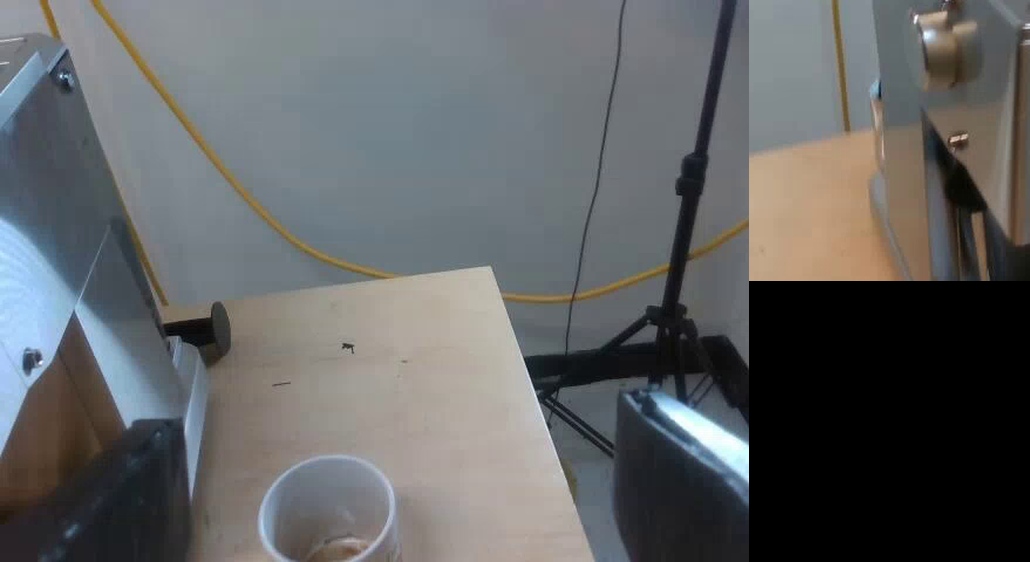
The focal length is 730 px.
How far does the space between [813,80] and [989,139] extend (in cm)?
92.5

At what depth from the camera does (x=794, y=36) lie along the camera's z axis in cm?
115.5

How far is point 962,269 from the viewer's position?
457 mm

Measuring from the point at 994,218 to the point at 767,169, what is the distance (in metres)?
0.342

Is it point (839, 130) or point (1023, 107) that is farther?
point (839, 130)

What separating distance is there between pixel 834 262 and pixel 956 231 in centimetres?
19.7

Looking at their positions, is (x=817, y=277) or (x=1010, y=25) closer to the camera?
(x=1010, y=25)

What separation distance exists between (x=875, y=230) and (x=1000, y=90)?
37.8 cm

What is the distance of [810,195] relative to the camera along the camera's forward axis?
0.682m

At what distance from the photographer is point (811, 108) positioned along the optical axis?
123.4 cm

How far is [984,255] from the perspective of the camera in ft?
1.396

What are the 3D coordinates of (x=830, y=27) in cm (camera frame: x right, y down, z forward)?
(-9.3, -18.0, 115.9)

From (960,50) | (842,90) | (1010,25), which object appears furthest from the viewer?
(842,90)

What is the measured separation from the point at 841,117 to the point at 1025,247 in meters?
0.825

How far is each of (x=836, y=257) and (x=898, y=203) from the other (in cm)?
12.3

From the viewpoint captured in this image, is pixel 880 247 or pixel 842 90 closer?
pixel 880 247

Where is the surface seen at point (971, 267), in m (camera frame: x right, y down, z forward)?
(0.050, 0.077, 0.453)

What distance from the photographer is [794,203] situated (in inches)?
26.61

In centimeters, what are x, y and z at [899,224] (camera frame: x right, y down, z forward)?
(0.7, 6.0, 52.6)

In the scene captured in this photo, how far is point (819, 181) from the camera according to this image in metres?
0.697

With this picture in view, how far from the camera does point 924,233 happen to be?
0.455m

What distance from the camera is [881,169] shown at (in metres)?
0.614

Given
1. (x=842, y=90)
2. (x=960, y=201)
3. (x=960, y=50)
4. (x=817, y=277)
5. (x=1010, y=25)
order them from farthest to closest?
(x=842, y=90) > (x=817, y=277) > (x=960, y=201) > (x=960, y=50) > (x=1010, y=25)
